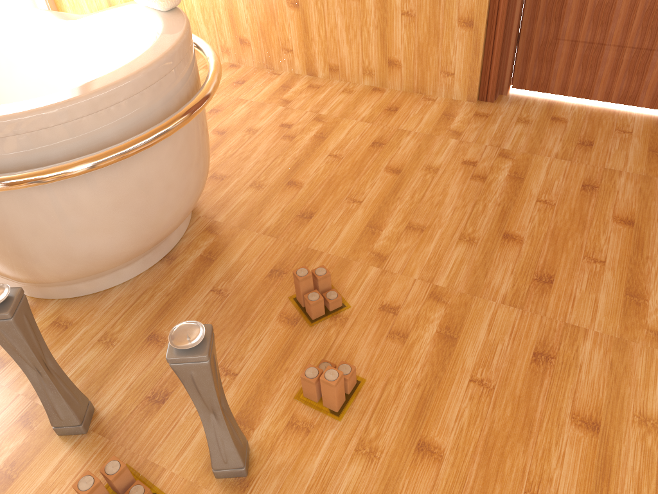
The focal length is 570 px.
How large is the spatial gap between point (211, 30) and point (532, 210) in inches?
77.2

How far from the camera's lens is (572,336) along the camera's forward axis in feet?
5.18

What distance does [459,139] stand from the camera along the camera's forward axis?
7.77 feet

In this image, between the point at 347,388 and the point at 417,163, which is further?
the point at 417,163

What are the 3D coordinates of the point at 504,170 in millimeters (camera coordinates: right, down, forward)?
(673, -295, 2189)

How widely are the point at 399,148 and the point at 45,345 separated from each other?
1543mm

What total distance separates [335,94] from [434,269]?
4.15ft

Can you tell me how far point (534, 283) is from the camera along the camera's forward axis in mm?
1737

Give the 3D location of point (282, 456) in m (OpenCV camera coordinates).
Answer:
(-0.11, 0.50, 1.37)

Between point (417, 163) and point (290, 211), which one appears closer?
point (290, 211)

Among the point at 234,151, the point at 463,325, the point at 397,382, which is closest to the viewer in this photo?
the point at 397,382

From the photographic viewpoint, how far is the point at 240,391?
1.52m

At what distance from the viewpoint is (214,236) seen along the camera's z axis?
2.00 meters

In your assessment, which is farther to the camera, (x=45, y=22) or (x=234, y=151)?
(x=234, y=151)

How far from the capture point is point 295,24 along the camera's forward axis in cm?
276

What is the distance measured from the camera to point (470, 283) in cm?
176

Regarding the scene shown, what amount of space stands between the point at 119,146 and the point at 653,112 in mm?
2189

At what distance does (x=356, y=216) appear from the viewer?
204cm

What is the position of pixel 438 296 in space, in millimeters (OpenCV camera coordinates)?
(331, 149, 1724)

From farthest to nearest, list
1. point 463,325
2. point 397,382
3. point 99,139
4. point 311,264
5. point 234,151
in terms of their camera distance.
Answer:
point 234,151 > point 311,264 > point 463,325 > point 397,382 > point 99,139

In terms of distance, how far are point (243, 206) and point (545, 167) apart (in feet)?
3.81

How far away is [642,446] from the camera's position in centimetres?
133

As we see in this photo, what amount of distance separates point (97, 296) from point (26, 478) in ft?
1.96
